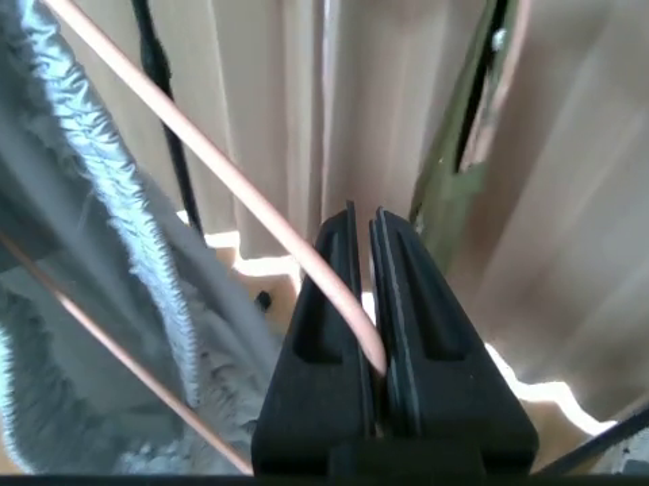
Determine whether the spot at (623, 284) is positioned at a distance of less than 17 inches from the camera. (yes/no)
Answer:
No.
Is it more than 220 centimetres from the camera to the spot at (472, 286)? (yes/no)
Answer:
No.
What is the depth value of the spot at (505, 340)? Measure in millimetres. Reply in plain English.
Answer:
The spot at (505, 340) appears at a camera distance of 1079 millimetres.
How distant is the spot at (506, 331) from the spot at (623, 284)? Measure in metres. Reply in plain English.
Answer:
Taking depth into account, the spot at (623, 284) and the spot at (506, 331) are 0.320 metres apart.
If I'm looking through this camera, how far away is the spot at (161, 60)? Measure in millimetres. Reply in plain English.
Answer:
The spot at (161, 60) appears at a camera distance of 792 millimetres.
